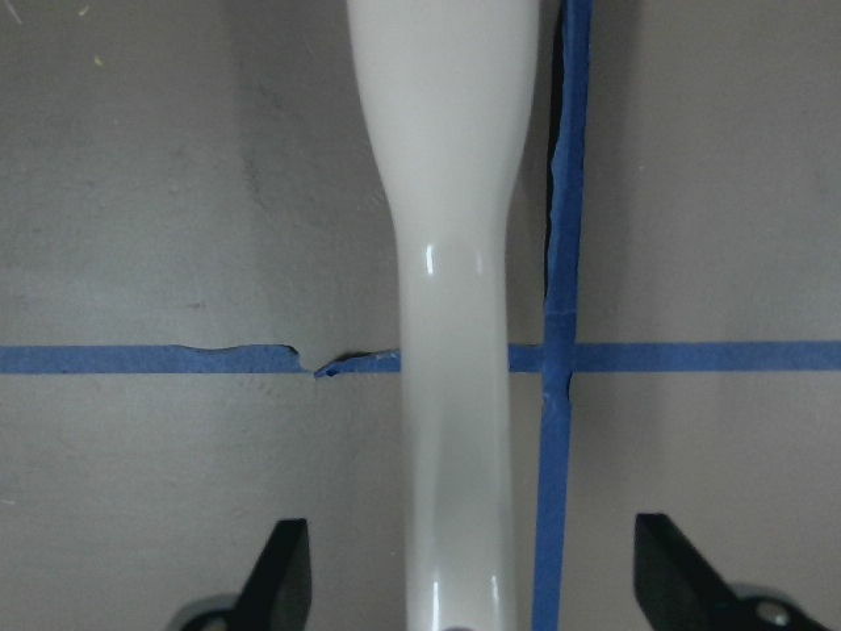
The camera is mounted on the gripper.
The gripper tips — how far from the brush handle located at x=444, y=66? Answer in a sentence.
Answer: The distance separating the brush handle located at x=444, y=66 from the fingertips is 4.5 inches.
